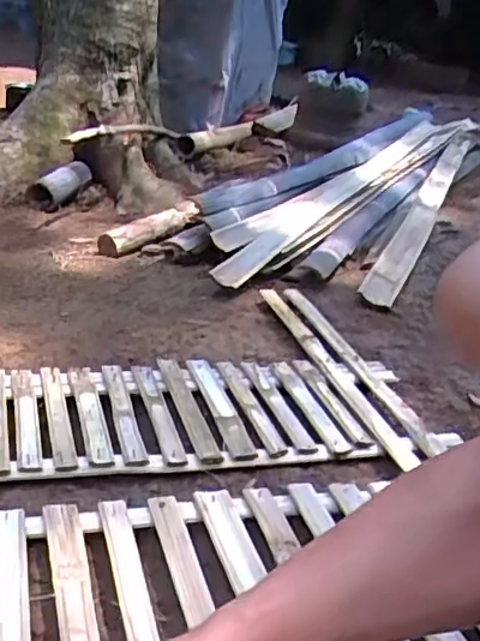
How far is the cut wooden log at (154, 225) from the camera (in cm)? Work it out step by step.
Edges: (98, 249), (199, 210)
Actual span ≈ 24.0 cm
Apparent span = √((199 − 98)² + (249 − 210)²) = 108 px
Focal length ≈ 690 px
Depth = focal length × actual span ÷ apparent span = 690 × 24.0 ÷ 108 = 153.3 cm
